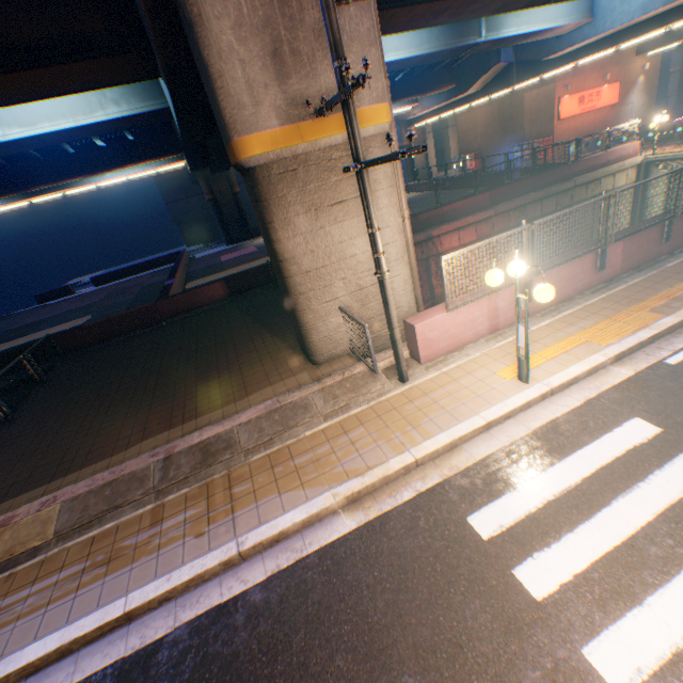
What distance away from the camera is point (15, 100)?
898 cm

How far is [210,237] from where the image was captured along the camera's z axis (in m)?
48.2

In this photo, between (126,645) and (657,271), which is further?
(657,271)

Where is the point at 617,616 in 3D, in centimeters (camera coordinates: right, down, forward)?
(266, 265, 329)

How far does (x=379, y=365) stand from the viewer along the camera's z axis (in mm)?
7645

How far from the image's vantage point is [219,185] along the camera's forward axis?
32750 mm

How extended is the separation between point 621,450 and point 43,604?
8.28m

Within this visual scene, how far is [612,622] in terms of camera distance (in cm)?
326

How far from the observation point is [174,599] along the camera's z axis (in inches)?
177

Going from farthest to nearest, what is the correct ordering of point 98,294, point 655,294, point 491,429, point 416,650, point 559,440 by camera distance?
point 98,294 > point 655,294 > point 491,429 > point 559,440 > point 416,650

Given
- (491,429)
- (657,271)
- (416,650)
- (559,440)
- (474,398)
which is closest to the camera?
(416,650)

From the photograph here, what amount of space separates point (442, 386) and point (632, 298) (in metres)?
5.16

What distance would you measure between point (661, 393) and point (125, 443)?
10.1 m

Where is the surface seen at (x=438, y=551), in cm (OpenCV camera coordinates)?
(119, 259, 422)

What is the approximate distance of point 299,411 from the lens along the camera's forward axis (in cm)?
690

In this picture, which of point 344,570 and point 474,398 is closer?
point 344,570

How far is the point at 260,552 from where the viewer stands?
15.6 feet

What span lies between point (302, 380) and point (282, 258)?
2748 millimetres

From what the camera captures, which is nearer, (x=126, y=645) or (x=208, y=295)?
(x=126, y=645)

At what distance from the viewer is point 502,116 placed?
1273 inches

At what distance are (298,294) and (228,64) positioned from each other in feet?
13.5

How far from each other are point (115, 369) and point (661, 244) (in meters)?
16.7

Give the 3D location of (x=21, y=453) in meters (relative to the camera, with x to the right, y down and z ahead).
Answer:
(-7.61, 2.66, 8.13)
